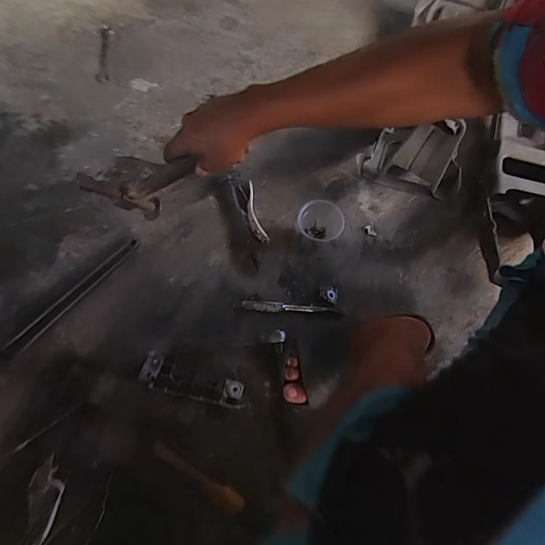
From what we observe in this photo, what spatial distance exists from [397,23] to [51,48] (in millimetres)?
887

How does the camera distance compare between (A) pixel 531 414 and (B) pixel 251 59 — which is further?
(B) pixel 251 59

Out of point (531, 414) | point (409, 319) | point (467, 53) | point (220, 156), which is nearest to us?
point (531, 414)

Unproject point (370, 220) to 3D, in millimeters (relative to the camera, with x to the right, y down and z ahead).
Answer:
(194, -103, 791)

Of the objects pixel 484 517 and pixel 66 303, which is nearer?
pixel 484 517

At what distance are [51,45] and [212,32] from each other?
409mm

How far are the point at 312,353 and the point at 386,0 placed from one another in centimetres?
97.2

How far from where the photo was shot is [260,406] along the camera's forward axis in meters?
0.655

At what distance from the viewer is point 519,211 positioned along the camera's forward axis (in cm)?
77.4

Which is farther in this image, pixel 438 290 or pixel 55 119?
pixel 55 119

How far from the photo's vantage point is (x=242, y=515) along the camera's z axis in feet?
1.872

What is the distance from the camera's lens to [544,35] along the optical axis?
247mm

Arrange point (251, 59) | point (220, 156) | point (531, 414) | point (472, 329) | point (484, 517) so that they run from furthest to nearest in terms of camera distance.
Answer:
point (251, 59) → point (472, 329) → point (220, 156) → point (531, 414) → point (484, 517)

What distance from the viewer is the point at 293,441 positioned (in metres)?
0.632

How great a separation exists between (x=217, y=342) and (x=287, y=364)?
12.8cm

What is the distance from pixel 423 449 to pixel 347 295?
489mm

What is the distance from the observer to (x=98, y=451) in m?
0.625

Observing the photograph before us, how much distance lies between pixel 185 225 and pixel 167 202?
0.221 ft

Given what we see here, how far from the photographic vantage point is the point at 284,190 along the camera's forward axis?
0.812 m

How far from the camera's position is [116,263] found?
761 mm

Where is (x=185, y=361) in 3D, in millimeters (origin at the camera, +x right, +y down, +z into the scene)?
(-147, 150, 672)

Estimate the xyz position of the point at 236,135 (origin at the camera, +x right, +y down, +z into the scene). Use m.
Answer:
(-0.041, -0.157, 0.459)

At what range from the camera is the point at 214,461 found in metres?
0.610
